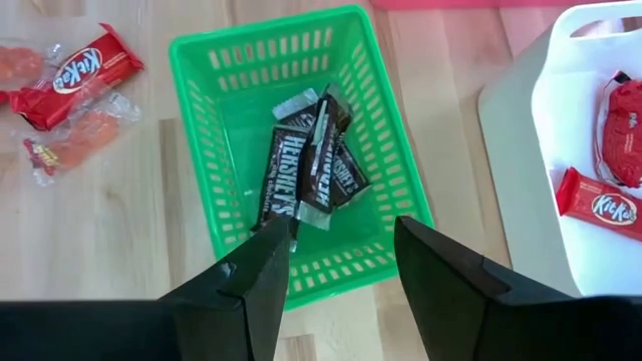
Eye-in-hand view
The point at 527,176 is 4.1 centimeters above the work surface.
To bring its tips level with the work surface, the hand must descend 11.6 centimeters.
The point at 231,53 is 4.3 centimeters above the work surface.
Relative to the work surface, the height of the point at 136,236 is 0.0 centimeters.
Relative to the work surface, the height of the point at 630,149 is 2.6 centimeters.
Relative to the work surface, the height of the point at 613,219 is 1.5 centimeters.
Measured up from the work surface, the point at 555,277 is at 4.4 centimeters.
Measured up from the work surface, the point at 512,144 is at 3.4 centimeters.
